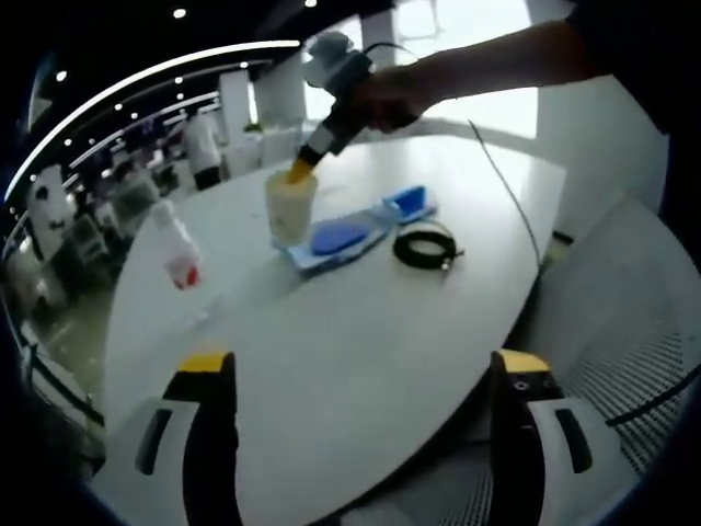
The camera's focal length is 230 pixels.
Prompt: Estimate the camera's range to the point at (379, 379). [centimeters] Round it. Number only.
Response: 21

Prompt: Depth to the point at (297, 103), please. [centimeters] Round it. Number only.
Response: 391

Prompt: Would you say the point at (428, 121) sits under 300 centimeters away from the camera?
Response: Yes.

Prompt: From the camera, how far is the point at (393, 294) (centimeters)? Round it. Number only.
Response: 31

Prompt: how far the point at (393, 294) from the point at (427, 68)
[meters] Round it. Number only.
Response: 0.28

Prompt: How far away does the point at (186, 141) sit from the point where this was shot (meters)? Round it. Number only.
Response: 1.81

